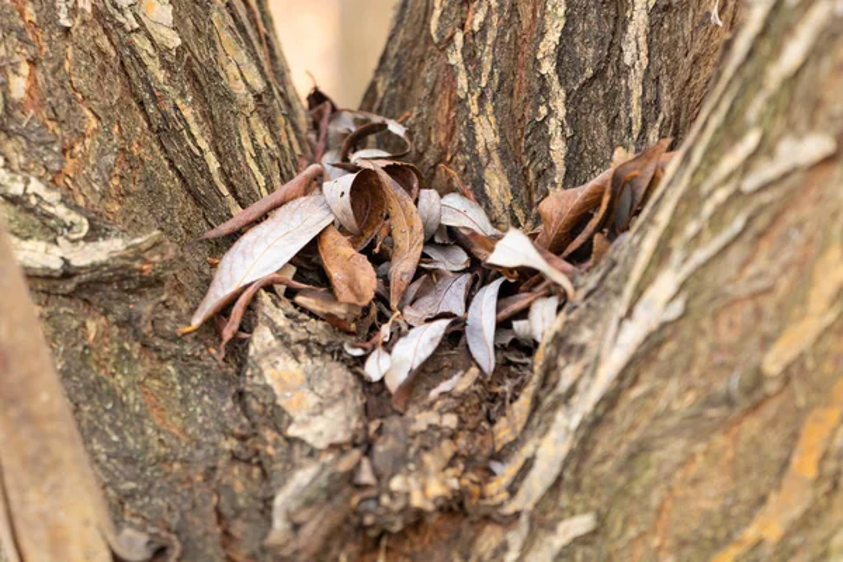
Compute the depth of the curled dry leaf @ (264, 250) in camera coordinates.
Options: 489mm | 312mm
489mm
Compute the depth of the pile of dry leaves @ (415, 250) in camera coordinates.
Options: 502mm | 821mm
502mm
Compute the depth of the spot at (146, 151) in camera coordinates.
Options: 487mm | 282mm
487mm
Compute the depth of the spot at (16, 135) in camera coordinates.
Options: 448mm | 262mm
448mm
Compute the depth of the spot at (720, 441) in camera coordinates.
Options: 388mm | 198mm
388mm
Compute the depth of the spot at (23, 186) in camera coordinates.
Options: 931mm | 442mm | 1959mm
442mm
